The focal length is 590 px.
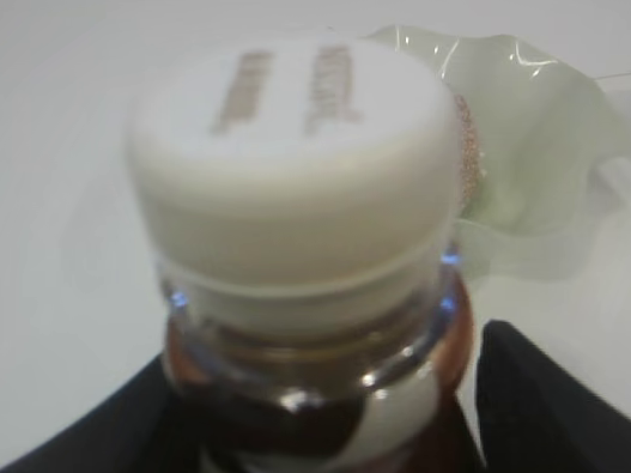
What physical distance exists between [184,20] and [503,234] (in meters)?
0.442

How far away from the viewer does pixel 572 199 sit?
242mm

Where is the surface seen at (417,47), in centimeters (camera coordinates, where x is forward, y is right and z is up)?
(36.6, 6.4, 11.9)

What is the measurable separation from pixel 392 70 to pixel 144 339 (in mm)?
226

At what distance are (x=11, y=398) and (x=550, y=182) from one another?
0.252 metres

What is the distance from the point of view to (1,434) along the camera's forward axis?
9.07 inches

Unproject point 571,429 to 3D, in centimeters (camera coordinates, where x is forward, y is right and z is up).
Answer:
(8.1, 3.5, -2.6)

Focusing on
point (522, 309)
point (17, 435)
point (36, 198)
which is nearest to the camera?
point (17, 435)

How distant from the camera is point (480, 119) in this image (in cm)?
34.4

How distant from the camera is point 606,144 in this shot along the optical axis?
0.847ft

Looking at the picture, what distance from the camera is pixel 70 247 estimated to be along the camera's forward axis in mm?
318

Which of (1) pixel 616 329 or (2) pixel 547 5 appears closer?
(1) pixel 616 329

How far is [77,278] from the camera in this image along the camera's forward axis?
11.70 inches

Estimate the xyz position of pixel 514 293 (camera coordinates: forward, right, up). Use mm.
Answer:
(260, 88, -25)

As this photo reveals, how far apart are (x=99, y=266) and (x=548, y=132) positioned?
24.0 cm

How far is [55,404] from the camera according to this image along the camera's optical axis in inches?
9.39

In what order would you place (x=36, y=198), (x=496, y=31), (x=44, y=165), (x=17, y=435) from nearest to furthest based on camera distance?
(x=17, y=435) → (x=36, y=198) → (x=44, y=165) → (x=496, y=31)

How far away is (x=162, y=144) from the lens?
0.052 m

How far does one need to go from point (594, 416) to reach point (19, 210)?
0.342 m

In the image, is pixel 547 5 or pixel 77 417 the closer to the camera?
pixel 77 417

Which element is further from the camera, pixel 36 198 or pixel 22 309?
pixel 36 198

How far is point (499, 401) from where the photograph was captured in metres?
0.106
